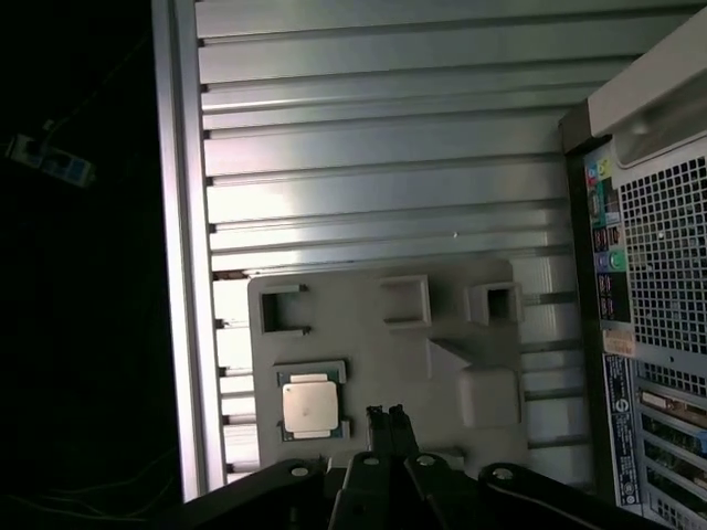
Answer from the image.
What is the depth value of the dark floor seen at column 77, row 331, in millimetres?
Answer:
That's 1158 mm.
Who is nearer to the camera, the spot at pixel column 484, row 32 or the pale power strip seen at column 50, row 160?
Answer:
Looks like the spot at pixel column 484, row 32.
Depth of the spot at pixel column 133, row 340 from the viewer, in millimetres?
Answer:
Estimated at 1162 mm.
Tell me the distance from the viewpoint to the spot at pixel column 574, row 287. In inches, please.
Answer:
Maybe 14.2 in.
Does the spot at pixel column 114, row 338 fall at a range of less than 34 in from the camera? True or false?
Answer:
False
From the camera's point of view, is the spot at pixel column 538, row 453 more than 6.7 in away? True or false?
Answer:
True
